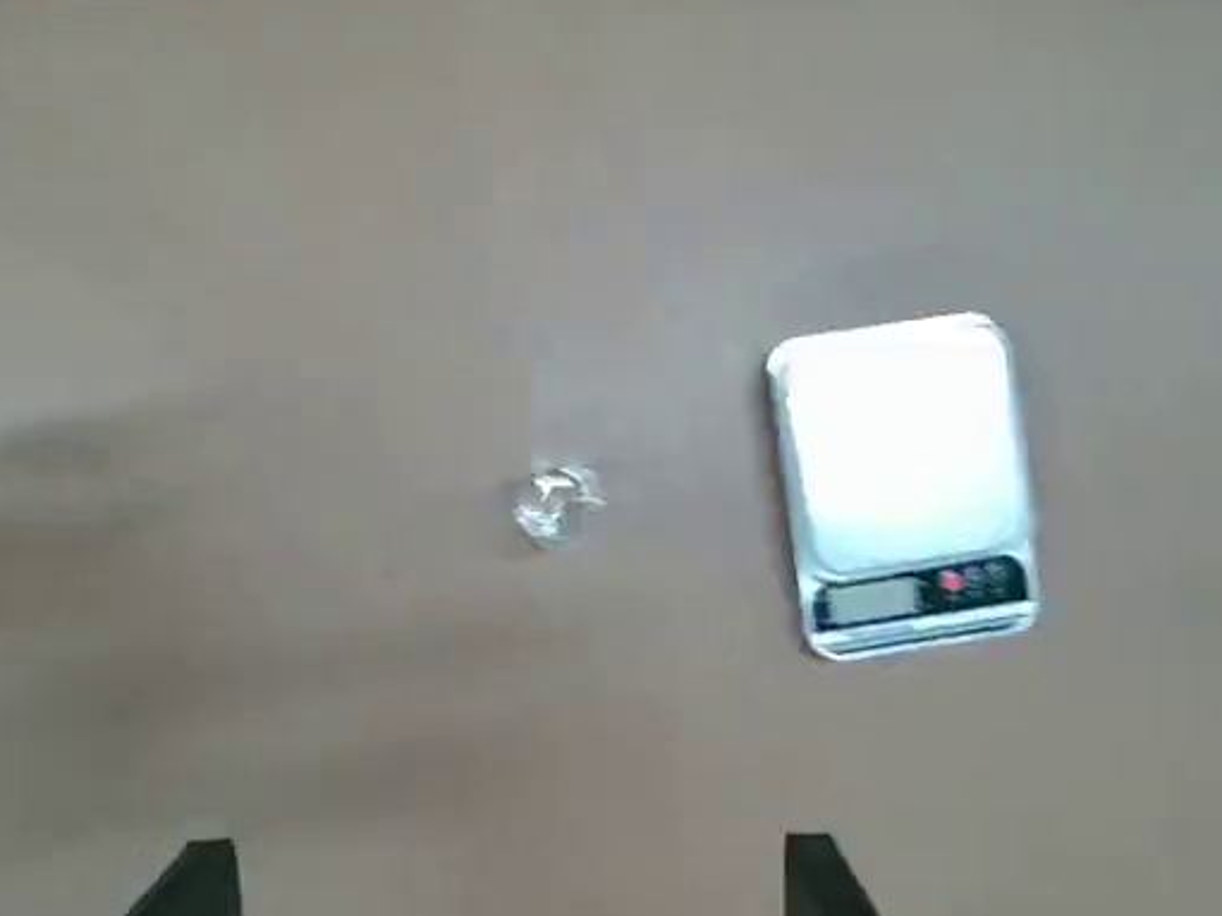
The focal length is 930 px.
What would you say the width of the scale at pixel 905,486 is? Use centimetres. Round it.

15 cm.

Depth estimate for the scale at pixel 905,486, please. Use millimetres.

566 mm.

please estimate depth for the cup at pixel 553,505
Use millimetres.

595 mm.

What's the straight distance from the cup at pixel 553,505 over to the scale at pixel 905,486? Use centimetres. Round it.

22 cm.

